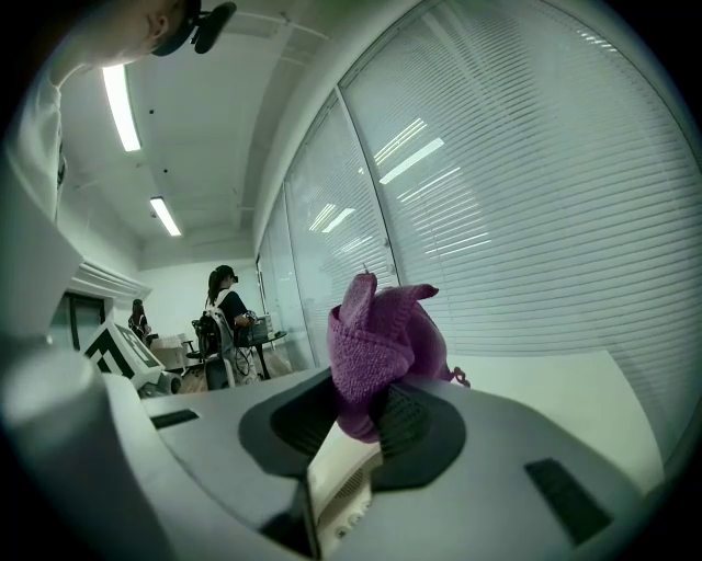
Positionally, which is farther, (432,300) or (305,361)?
(305,361)

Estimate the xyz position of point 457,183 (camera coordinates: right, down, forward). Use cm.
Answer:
(31.4, -29.3, 39.6)

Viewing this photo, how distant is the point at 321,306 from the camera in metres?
1.172

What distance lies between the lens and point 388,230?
0.624m

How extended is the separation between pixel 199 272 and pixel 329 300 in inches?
167.43

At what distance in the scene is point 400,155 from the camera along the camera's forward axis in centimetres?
52.2

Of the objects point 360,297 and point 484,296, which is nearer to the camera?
point 360,297

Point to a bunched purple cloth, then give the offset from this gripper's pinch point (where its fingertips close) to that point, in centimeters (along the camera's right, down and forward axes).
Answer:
(378, 341), offset (2.0, -2.5, -3.0)

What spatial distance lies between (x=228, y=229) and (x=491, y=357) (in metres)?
5.374

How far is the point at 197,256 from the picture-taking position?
3.268m

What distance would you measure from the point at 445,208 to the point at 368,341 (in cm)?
52.8

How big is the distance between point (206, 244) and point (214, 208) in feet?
3.605

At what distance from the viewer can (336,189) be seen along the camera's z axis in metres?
0.864

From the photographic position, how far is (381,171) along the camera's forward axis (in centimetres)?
61.0

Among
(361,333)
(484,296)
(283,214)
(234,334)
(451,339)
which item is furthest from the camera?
(283,214)

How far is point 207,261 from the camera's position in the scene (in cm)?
340.8

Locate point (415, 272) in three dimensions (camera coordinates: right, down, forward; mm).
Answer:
(226, -37, 567)

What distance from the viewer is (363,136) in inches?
25.37
